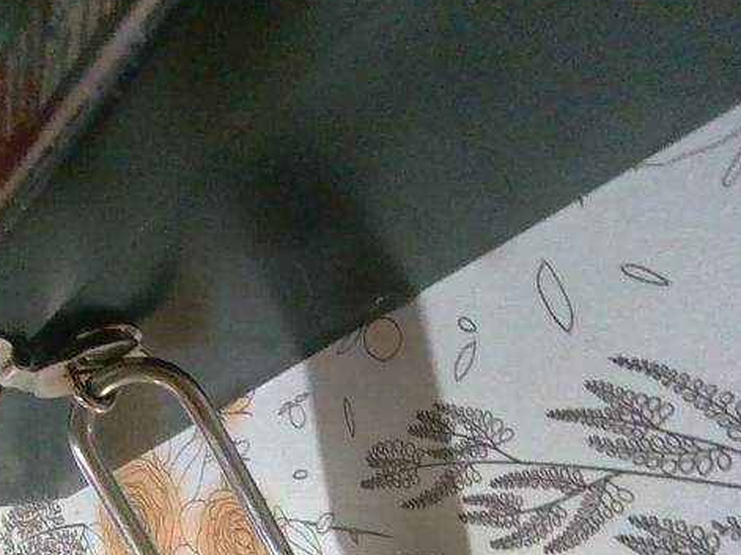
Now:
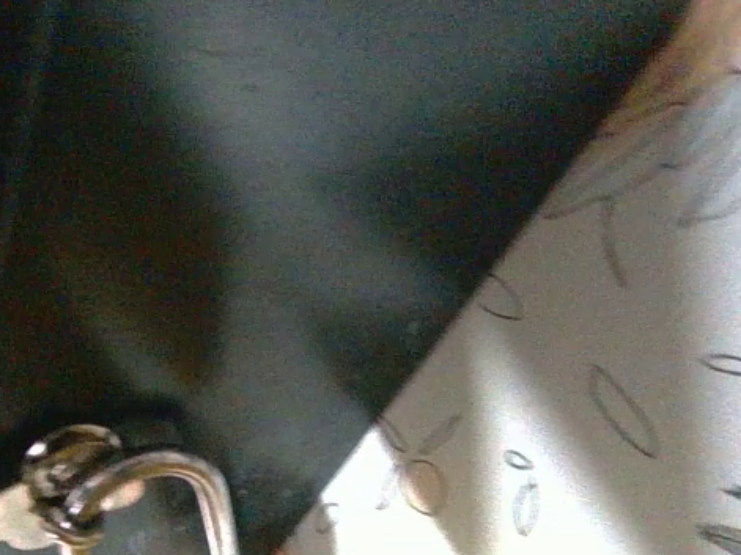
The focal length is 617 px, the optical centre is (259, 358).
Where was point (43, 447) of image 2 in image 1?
moved
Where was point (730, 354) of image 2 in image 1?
[641, 265]
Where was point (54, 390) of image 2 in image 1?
moved
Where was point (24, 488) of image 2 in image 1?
moved
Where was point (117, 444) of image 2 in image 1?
moved
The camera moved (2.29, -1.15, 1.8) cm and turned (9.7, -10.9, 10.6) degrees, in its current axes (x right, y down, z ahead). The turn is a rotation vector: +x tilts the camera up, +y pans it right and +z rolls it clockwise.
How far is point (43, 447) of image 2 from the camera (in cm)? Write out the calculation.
Same point in image 1: it moved, so can't triangulate
Depth by eye ≈ 7.8 cm
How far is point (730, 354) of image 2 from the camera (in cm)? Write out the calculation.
Same point in image 1: (641, 265)
Lens distortion: too large to triangulate
Depth by eye ≈ 6.9 cm
